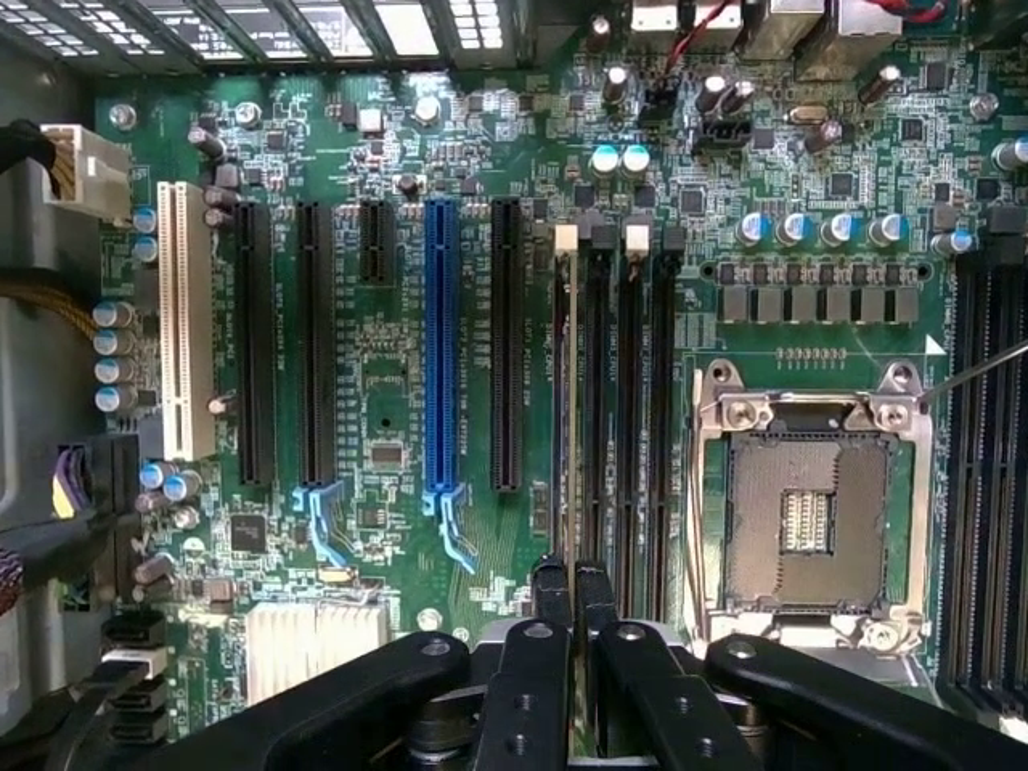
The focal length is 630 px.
The large green motherboard @ <387, 368> sits 20.5cm from the camera.
The square silver processor socket @ <808, 513> is at a depth of 19.9cm.
The distance from the camera to the white end latch @ <566, 236> is 18.1cm.
The estimated width of the square silver processor socket @ <808, 513> is 4.8cm.
